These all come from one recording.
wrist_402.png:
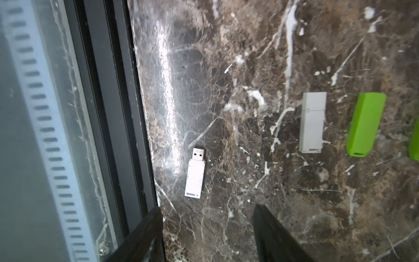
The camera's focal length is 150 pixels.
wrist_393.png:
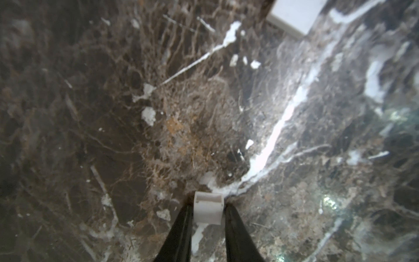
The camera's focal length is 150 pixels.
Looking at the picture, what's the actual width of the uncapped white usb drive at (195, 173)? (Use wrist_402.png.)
Best guess: 0.7 inches.
